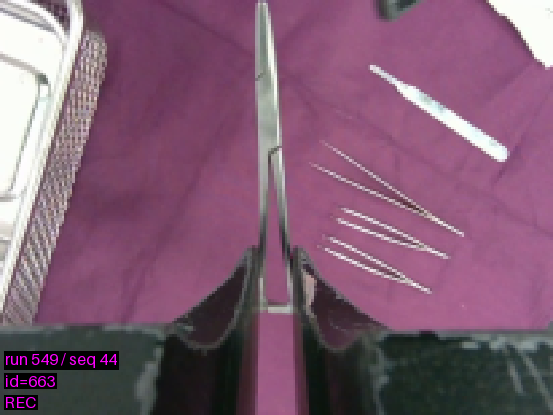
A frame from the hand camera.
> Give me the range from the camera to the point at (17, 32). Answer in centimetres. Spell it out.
Twenty-four centimetres.
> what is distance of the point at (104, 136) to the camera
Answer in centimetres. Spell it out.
Twenty-six centimetres.
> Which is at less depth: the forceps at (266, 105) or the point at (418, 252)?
The forceps at (266, 105).
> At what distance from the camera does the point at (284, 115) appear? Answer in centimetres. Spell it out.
Twenty-six centimetres.
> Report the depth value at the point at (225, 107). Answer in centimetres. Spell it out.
Twenty-six centimetres.
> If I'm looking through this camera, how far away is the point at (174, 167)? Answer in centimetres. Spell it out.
Twenty-six centimetres.
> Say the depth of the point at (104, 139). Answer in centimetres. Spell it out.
Twenty-six centimetres.
